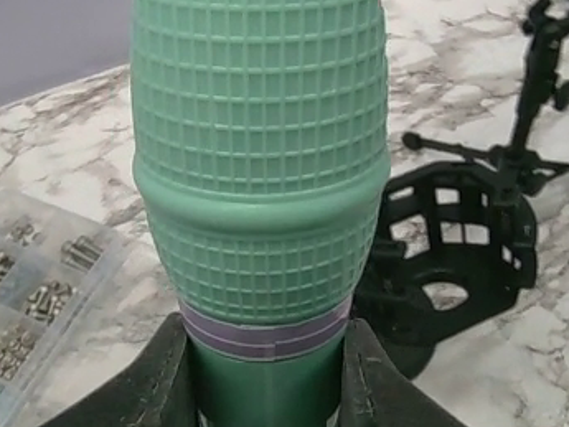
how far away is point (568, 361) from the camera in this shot About 0.483m from the camera.
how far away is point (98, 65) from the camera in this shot About 0.736m from the camera.
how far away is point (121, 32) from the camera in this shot About 0.717m from the camera.
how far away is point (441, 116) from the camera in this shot About 0.644m from the camera.
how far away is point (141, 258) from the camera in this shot About 0.580m from the camera.
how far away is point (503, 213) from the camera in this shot About 0.308m from the camera.
